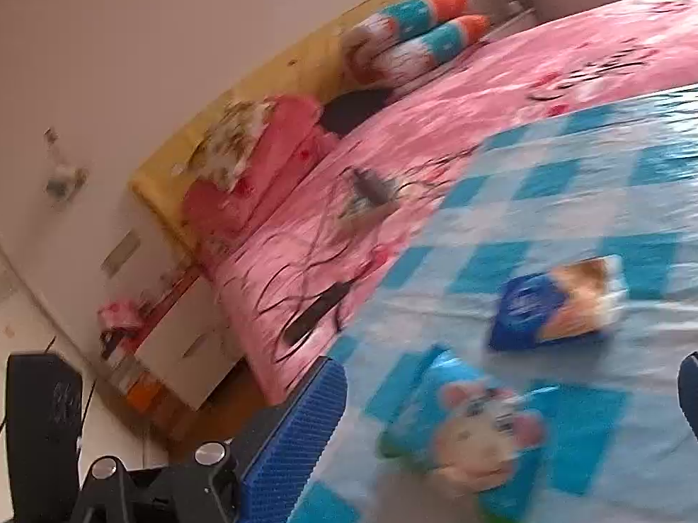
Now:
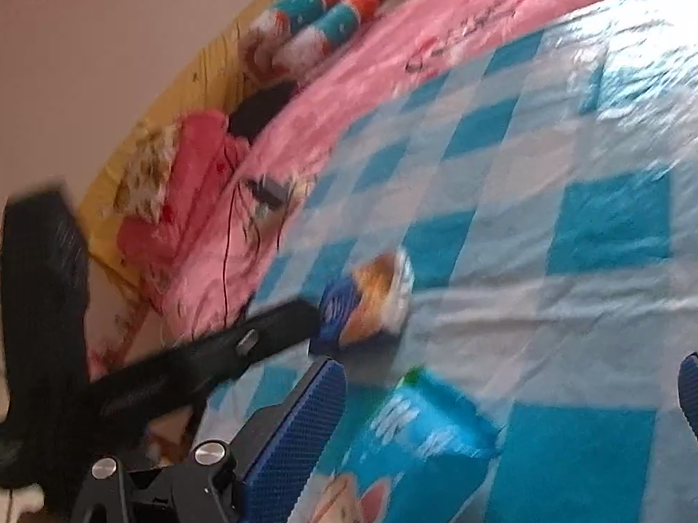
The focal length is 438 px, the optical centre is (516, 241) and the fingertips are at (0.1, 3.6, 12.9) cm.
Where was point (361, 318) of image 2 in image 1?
[573, 316]
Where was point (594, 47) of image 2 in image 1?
out of view
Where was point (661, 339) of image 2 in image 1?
out of view
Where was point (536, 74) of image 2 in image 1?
out of view
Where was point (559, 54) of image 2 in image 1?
out of view
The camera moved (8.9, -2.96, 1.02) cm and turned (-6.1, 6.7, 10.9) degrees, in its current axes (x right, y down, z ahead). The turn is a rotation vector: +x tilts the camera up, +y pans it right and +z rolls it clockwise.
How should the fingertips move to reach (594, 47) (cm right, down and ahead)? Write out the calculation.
Match in image 1: out of view, so can't triangulate
Depth ~ 30.1 cm
Right of the camera ~ 5.8 cm
Down from the camera ~ -14.5 cm
Offset = (right, down, depth) - fingertips = (5.8, -14.5, 30.1) - (0.1, 3.6, 12.9) = (5.7, -18.1, 17.2) cm
Between the fingers? no
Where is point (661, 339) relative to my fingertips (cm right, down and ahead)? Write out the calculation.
Match in image 1: out of view, so can't triangulate
Depth ~ 14.4 cm
Right of the camera ~ 5.0 cm
Down from the camera ~ 3.4 cm
Offset = (right, down, depth) - fingertips = (5.0, 3.4, 14.4) - (0.1, 3.6, 12.9) = (4.9, -0.2, 1.5) cm
Between the fingers? maybe
